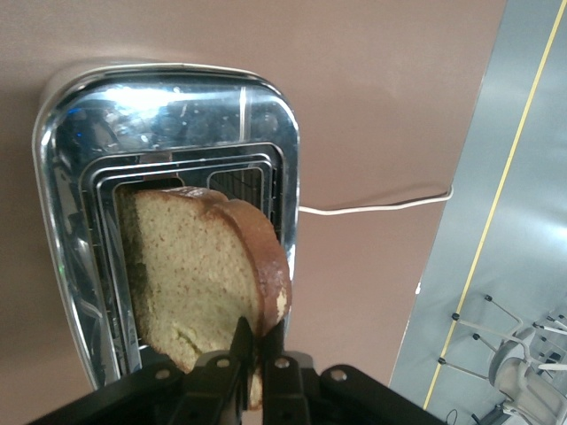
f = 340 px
1. Is the spot at pixel x=439, y=102 farther from the camera than the bread near x=200, y=274, or is it the other way around?
spot at pixel x=439, y=102
2. Give the depth of the spot at pixel x=123, y=17 relative to the camera. (in centimetres) Digits only.
30.2
3. Depth check: is the spot at pixel x=162, y=154 in front of the spot at pixel x=43, y=346 from the camera's point of view? Return a boolean.
true
4. between the spot at pixel x=26, y=87 and the spot at pixel x=417, y=42 which is further from camera
spot at pixel x=417, y=42
